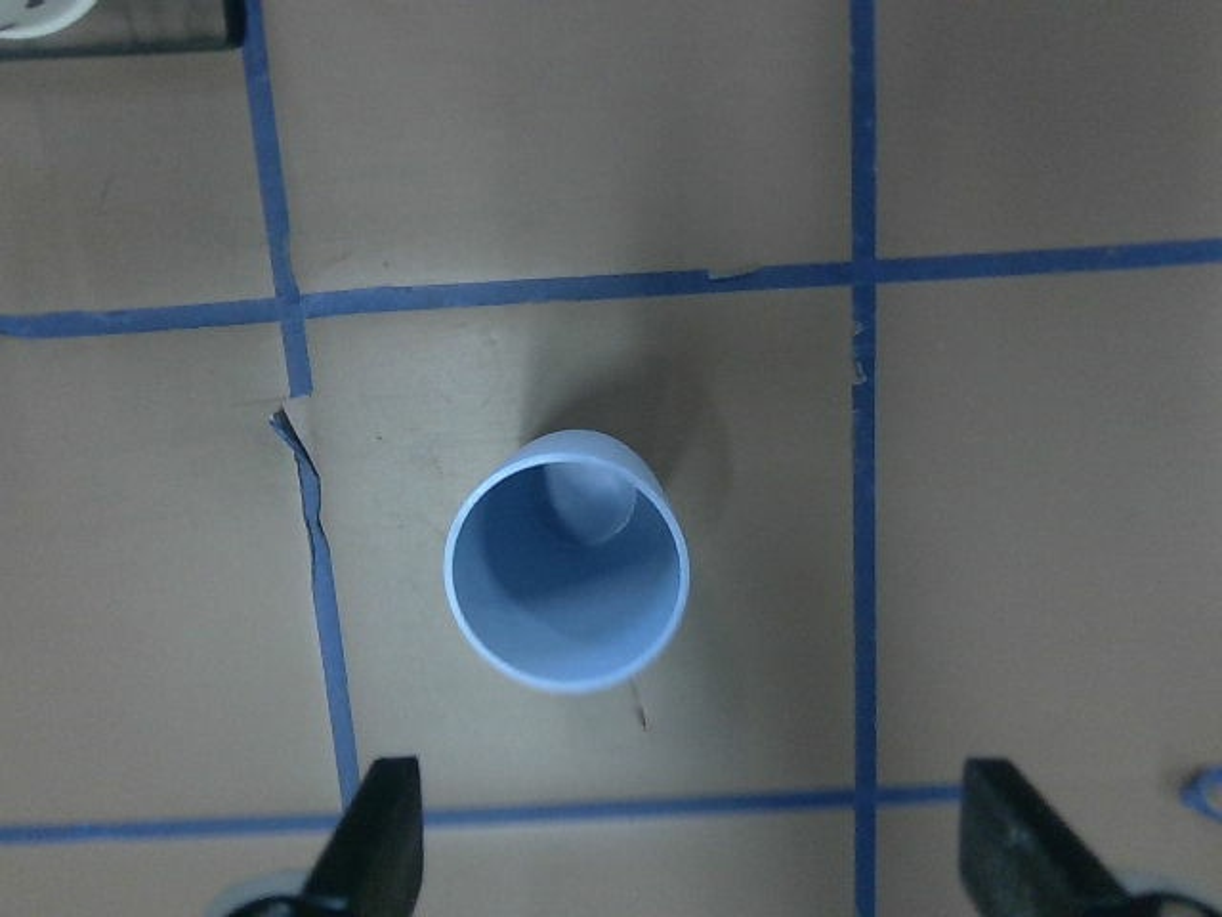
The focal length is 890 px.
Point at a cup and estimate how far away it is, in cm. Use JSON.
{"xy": [566, 549], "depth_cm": 38.4}
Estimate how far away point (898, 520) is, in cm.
38.8
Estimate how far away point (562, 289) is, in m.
0.366
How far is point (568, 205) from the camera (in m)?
0.359
